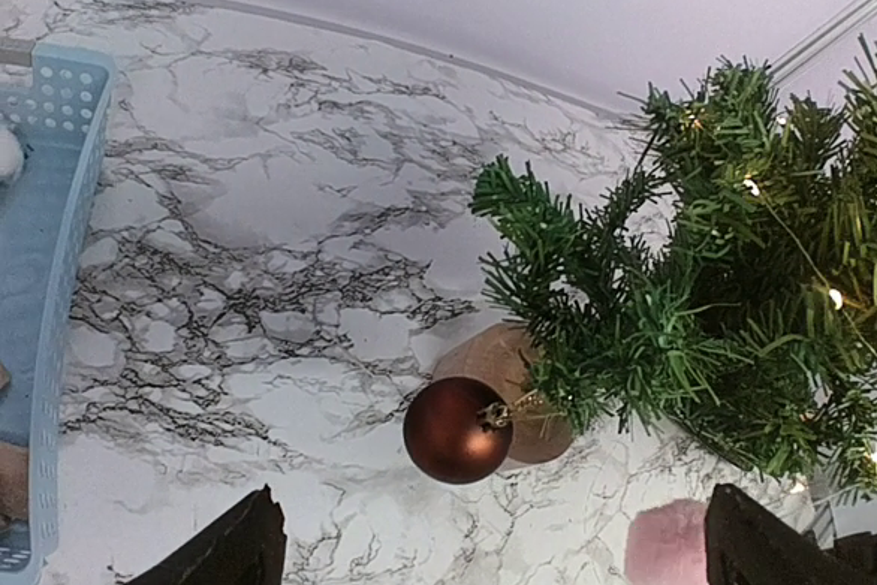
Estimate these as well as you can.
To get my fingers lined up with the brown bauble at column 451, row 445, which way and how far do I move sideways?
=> Left: 1.6 centimeters.
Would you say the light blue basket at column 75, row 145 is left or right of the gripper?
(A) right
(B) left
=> B
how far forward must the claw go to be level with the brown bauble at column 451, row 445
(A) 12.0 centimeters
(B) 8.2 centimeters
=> B
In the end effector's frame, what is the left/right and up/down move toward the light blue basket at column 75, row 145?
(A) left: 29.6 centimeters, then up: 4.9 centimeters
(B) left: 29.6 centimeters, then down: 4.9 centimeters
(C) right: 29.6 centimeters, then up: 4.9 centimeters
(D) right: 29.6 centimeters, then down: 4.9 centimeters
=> A
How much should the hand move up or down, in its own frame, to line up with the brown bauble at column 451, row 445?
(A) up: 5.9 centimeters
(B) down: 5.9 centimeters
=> B
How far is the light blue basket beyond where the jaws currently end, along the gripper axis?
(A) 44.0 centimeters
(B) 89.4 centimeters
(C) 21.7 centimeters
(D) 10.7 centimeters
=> C
